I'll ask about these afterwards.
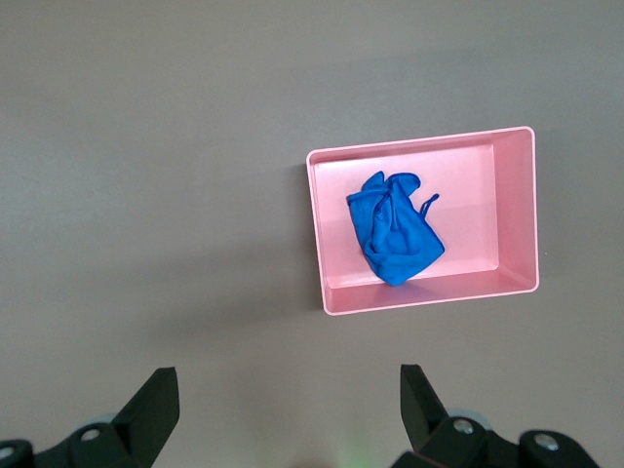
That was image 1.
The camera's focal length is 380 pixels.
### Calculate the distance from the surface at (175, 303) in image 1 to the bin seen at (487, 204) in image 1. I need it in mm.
559

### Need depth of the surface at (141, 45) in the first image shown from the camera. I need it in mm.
591

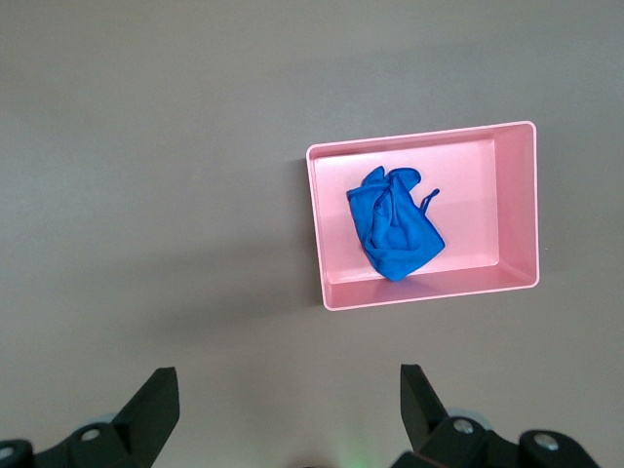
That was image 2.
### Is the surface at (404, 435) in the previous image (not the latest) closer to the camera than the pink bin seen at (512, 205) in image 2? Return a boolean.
false

